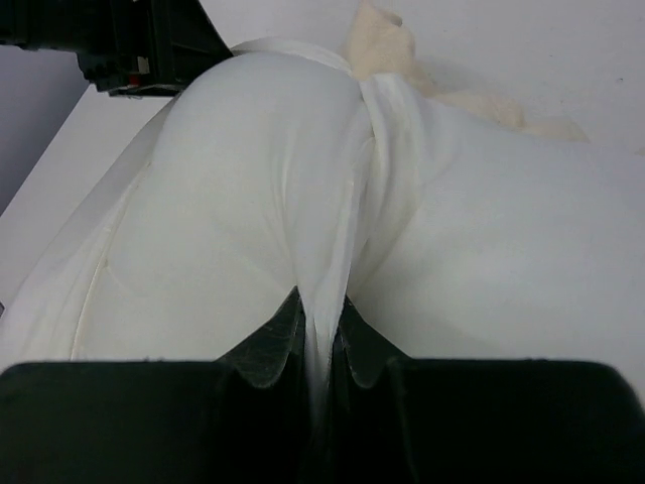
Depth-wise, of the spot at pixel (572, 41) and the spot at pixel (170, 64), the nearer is the spot at pixel (170, 64).
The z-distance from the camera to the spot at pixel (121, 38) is 24.0 cm.
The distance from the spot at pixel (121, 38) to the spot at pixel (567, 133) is 29.9 cm.
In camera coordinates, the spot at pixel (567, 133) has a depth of 27.3 cm.
